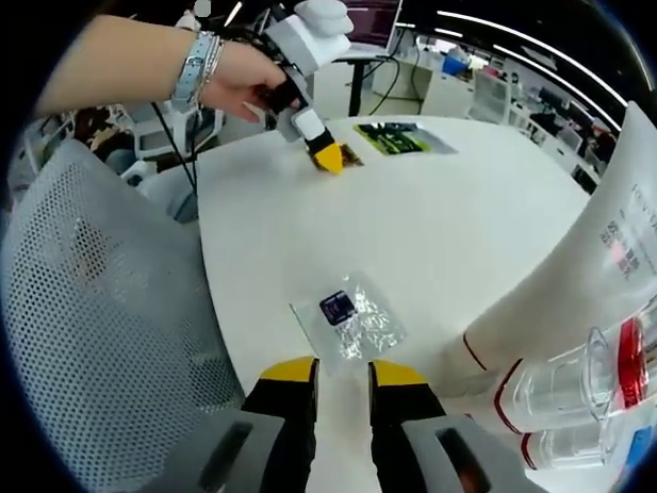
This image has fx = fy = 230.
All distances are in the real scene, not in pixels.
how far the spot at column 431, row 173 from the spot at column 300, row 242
212 millimetres
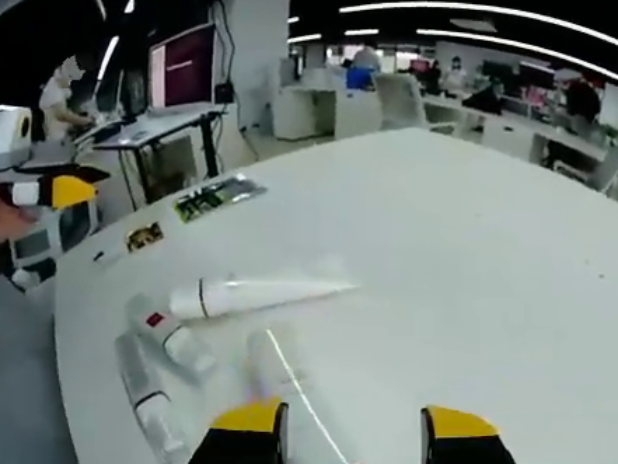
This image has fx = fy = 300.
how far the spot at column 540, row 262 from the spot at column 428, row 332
228 millimetres
